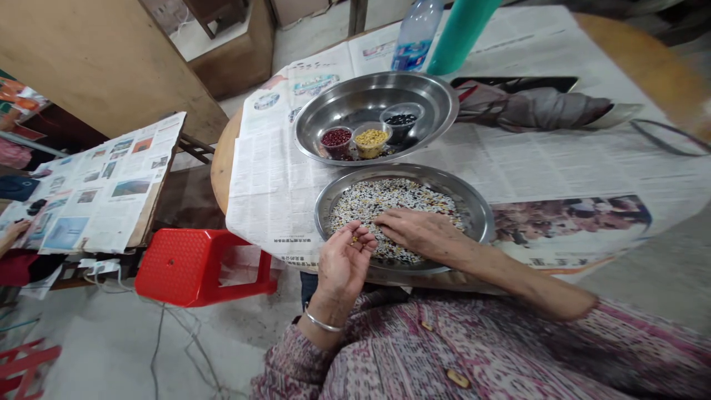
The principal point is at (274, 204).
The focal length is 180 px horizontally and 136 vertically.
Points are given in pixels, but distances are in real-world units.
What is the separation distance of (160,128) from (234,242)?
92.4 centimetres

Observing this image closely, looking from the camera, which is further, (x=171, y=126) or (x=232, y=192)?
(x=171, y=126)

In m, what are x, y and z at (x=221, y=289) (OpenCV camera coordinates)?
(-0.177, 0.382, 0.598)

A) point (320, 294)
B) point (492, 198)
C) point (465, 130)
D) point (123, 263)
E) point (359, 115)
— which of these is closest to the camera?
point (320, 294)

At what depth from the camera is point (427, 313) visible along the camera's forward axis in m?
0.247

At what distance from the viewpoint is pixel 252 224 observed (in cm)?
43.4

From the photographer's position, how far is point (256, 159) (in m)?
0.508

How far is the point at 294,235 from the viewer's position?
0.385 m

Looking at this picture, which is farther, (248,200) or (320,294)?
(248,200)

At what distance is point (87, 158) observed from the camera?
1.218m

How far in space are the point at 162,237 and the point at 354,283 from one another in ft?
2.242

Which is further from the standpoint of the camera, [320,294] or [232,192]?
[232,192]

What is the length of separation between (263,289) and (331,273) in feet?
2.184

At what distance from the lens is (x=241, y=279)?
3.182 feet

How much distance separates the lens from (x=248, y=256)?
1.013 metres

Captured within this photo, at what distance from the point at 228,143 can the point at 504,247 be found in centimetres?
68.8

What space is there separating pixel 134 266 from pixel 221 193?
75.6cm

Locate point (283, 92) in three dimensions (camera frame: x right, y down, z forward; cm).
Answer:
(3.0, -46.5, 55.7)

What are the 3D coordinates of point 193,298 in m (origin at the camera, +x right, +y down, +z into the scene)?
(-0.237, 0.366, 0.522)

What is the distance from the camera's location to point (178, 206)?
1403mm

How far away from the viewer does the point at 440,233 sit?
230mm

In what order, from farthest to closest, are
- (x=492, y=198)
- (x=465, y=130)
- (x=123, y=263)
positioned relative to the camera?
(x=123, y=263), (x=465, y=130), (x=492, y=198)

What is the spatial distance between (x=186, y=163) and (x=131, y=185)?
2.727 feet
